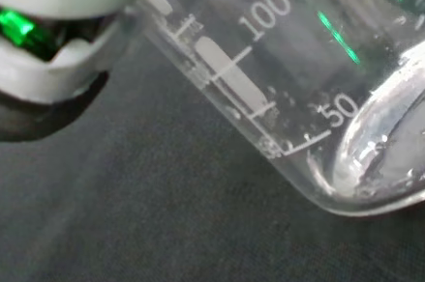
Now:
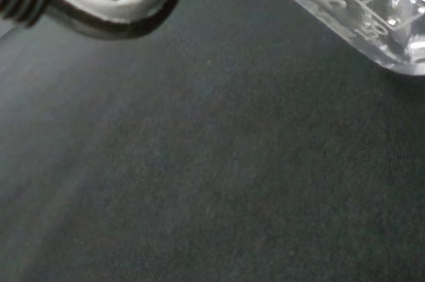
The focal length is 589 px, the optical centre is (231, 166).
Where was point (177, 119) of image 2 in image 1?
[180, 153]
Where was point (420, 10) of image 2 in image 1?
moved
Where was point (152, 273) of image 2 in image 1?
out of view
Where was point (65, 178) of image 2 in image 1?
[52, 214]
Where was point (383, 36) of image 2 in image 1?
moved
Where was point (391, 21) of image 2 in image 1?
moved
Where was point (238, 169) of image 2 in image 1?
[254, 214]
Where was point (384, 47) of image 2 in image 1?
moved
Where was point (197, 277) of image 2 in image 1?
out of view
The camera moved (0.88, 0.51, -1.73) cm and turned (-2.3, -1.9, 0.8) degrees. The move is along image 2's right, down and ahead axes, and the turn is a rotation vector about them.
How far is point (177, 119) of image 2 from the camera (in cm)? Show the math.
In image 1: (180, 153)
Lens distortion: small
Without the rotation = (180, 153) rotated by (2.3, 1.9, -0.8) degrees = (199, 130)
Disparity in x = 199 - 177 = 22 px
Pixels from centre = 199 - 231 = -32 px
Depth = (focal length * move right - pixels from centre * move ahead) / disparity = (589 * 0.88 - (-32) * (-1.73)) / 22 = (518.32 - 55.36) / 22 = 462.96 / 22 = 21.0 cm
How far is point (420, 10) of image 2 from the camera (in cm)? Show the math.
In image 1: it moved, so can't triangulate
Estimated depth ~ 13.1 cm
